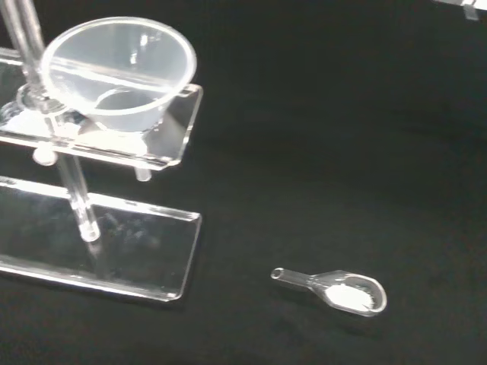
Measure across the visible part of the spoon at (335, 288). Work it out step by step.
Physical span ≈ 10.9 cm
Endpoints: (272, 271), (386, 302)
Span in pixels = √((386 - 272)² + (302 - 271)²) = 118 px
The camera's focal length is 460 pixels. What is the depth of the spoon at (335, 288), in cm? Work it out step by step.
Distance = focal length × physical span / span in pixels = 460 × 10.9 / 118 = 42.5 cm
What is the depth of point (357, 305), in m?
0.437
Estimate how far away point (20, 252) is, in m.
0.440
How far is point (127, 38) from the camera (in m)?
0.319
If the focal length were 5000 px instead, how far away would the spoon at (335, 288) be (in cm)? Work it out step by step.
Distance = focal length × physical span / span in pixels = 5000 × 10.9 / 118 = 461.9 cm
